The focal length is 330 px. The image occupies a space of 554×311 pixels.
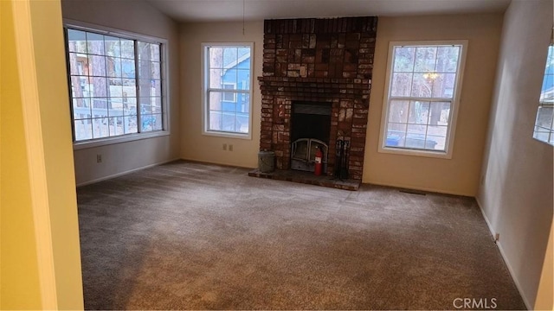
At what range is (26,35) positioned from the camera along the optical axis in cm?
113

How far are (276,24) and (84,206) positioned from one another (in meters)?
3.60

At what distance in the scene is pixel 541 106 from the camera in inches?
93.7

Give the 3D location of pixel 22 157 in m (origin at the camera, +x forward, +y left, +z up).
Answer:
(1.23, 0.95, -0.01)

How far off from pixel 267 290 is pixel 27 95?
174 cm

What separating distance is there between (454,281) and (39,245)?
253 cm

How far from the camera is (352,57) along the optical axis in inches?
186

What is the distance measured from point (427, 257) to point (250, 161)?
3.50 meters

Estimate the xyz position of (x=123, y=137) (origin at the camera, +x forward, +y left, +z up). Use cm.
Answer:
(492, 229, 26)

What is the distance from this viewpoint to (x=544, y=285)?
1470 millimetres

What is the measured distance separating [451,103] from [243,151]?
3.25 metres

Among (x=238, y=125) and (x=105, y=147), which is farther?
(x=238, y=125)

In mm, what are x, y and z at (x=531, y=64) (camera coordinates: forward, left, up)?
(2709, -2083, 749)

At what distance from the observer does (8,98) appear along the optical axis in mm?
1198

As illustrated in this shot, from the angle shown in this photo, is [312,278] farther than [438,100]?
No

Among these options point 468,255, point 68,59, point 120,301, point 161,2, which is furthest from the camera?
point 161,2

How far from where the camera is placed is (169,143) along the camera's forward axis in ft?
19.2

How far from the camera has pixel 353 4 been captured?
4.29 m

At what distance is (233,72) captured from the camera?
5.60m

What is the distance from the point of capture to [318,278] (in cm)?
237

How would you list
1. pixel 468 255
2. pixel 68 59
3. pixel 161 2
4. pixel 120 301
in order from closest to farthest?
pixel 120 301, pixel 468 255, pixel 68 59, pixel 161 2

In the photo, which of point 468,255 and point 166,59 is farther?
point 166,59

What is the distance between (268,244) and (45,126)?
2.04 metres
